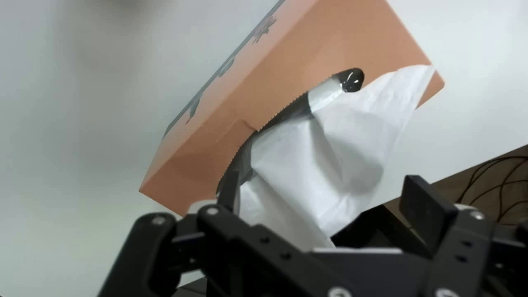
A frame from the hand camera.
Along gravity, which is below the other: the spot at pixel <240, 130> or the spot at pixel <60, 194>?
the spot at pixel <60, 194>

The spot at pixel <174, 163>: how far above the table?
about 12.4 cm

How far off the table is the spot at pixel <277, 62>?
about 12.4 cm

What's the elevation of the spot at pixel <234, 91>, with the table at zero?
about 12.3 cm

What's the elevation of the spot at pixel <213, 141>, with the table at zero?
about 12.4 cm

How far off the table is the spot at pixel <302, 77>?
about 12.4 cm

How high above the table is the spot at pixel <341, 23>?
about 12.4 cm

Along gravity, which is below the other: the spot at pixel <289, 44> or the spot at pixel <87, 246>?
the spot at pixel <87, 246>

